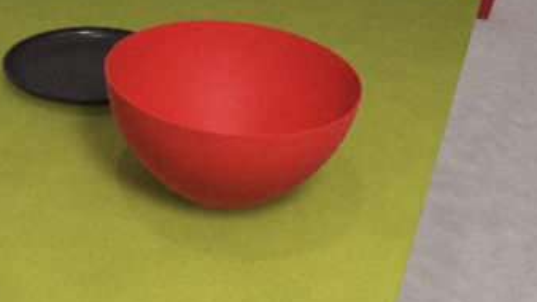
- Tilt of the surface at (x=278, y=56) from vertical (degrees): 11
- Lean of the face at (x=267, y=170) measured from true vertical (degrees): 15
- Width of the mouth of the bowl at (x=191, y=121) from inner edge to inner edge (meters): 0.22
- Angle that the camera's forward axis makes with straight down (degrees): 57
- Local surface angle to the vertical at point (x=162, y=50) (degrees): 11
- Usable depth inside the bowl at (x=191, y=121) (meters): 0.11
